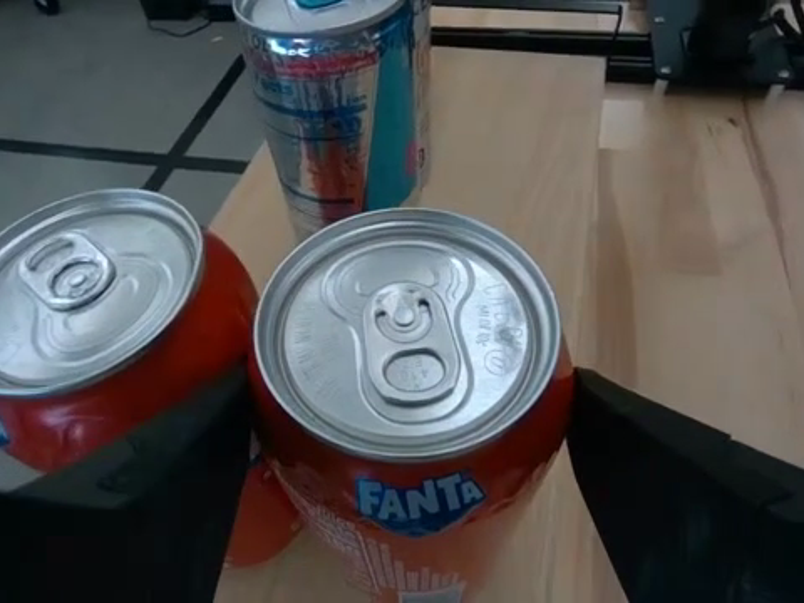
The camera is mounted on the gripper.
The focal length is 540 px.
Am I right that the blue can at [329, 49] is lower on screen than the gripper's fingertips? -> No.
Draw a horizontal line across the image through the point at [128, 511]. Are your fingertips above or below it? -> In the image, the fingertips are above the point at [128, 511].
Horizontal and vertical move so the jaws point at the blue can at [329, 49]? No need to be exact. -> 22mm to the left and 71mm up.
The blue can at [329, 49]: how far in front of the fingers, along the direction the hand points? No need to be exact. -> Roughly 64mm ahead of the tips.
